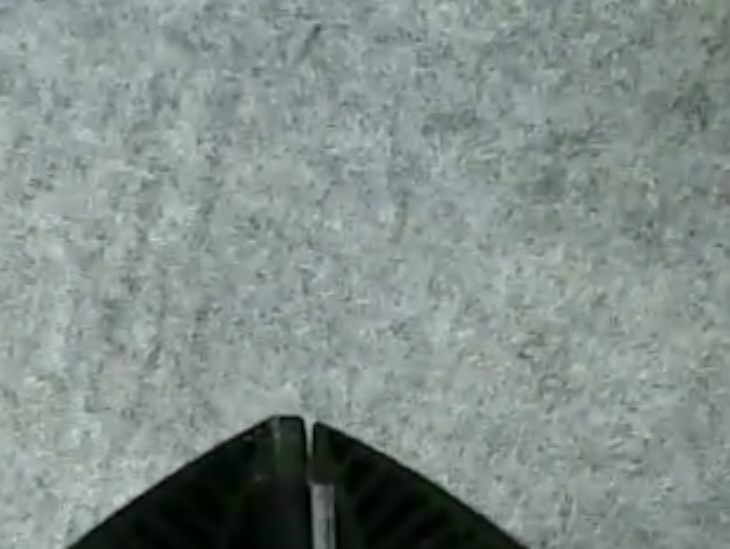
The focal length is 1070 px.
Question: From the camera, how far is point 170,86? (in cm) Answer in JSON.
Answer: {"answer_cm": 21.4}

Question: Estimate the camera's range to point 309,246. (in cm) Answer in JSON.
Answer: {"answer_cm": 22.3}

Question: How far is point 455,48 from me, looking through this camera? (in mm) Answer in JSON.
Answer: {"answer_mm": 214}

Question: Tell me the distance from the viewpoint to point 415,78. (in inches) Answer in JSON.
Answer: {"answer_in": 8.5}

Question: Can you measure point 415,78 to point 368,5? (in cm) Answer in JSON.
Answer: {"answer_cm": 1.7}

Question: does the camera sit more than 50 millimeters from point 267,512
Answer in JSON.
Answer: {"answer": true}

